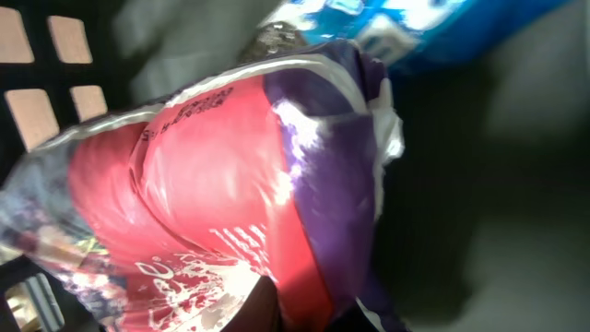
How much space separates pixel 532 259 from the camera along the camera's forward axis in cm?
12.6

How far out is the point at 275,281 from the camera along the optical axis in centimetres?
6.9

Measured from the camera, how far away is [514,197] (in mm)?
122

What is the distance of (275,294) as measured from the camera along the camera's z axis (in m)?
0.068

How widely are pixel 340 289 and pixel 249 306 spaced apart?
0.066 feet

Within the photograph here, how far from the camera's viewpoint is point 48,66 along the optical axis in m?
0.134

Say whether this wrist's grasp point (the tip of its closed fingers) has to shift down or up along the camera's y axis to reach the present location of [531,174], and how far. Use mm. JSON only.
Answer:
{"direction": "up", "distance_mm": 30}

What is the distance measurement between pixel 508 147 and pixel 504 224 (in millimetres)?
34

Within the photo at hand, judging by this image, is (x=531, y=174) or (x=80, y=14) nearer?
(x=531, y=174)

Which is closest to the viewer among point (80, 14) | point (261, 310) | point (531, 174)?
point (261, 310)

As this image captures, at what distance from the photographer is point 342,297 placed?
6.6 cm

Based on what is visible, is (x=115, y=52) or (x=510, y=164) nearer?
(x=510, y=164)

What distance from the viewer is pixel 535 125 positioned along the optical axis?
0.367 ft

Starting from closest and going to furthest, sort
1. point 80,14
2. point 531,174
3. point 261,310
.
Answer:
point 261,310 → point 531,174 → point 80,14

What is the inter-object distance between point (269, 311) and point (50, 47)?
0.153 m

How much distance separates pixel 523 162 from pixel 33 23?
0.691ft

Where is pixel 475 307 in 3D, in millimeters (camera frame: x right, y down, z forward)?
(84, 67, 140)

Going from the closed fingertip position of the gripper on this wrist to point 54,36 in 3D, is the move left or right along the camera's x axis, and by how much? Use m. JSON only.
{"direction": "left", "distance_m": 0.110}

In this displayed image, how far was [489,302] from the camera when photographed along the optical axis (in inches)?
5.41

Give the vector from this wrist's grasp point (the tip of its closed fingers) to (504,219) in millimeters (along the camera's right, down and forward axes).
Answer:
(88, -11, 30)

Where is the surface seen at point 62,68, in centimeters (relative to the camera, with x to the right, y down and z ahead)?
(-11.1, -4.6, 14.0)

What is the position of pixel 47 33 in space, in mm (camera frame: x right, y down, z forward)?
(-112, -59, 132)

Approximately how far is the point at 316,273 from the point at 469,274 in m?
0.107

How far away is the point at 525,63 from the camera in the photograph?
107mm

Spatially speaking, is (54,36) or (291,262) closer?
(291,262)

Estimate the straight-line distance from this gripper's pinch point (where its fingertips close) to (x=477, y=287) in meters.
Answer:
0.096
